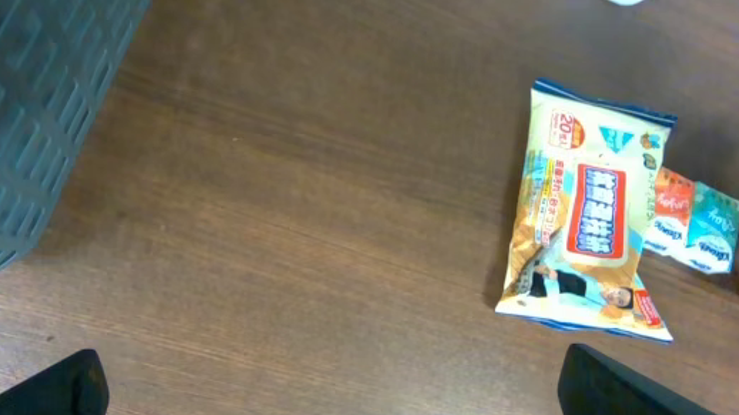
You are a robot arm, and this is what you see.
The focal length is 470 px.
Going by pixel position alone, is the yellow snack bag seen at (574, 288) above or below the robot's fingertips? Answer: above
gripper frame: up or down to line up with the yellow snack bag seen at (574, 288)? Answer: down
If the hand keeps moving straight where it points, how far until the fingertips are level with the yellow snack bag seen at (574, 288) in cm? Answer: about 24.3 cm
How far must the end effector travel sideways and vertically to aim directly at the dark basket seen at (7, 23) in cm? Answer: left: 13.2 cm and up: 5.8 cm
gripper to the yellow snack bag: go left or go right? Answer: right
